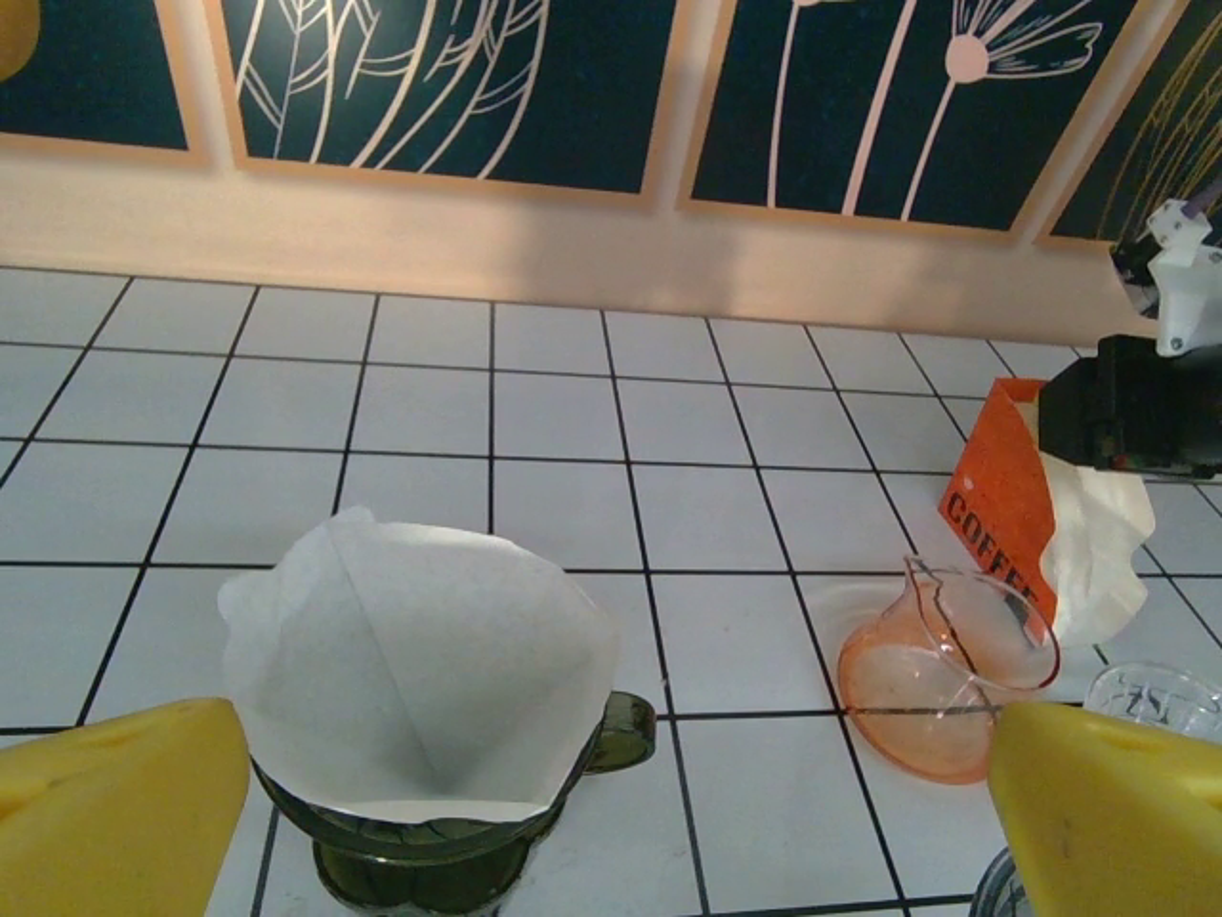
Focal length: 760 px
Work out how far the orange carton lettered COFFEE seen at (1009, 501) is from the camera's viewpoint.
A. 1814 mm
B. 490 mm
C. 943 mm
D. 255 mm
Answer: B
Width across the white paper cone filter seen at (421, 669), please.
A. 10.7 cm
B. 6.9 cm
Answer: A
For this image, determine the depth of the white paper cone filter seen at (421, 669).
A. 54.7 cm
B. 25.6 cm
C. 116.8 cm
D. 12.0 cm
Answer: B
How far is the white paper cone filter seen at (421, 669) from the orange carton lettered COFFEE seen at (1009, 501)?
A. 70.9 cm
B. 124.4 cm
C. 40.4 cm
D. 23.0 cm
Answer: C
